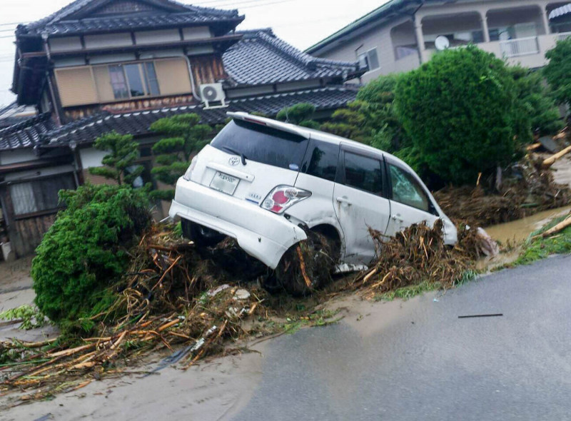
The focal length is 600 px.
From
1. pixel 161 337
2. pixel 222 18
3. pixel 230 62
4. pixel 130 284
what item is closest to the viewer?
pixel 161 337

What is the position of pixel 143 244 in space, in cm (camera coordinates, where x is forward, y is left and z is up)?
(755, 178, -42)

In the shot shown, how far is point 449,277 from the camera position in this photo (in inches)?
294

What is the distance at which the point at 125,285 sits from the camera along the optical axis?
23.6 ft

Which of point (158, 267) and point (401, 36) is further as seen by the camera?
point (401, 36)

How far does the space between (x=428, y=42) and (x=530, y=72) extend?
29.8 feet

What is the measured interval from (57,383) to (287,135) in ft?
12.2

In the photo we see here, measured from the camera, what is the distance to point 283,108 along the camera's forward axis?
19172 mm

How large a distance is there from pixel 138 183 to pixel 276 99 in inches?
226

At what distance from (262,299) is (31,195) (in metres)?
13.5

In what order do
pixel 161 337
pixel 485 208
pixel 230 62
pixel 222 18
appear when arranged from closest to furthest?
pixel 161 337, pixel 485 208, pixel 222 18, pixel 230 62

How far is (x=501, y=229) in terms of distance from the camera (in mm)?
11188

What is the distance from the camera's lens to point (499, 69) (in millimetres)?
12555

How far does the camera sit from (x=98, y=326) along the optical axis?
6.55 m

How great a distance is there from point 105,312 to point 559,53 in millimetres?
19419

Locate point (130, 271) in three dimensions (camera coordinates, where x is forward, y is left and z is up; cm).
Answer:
(729, 188, -74)

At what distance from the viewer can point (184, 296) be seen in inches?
279

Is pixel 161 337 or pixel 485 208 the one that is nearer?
pixel 161 337

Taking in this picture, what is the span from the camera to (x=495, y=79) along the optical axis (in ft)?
39.7

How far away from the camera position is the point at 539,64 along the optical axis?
93.3 feet

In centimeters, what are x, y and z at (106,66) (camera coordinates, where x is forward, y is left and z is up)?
(1908, 566, 455)

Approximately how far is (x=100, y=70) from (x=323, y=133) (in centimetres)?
1339
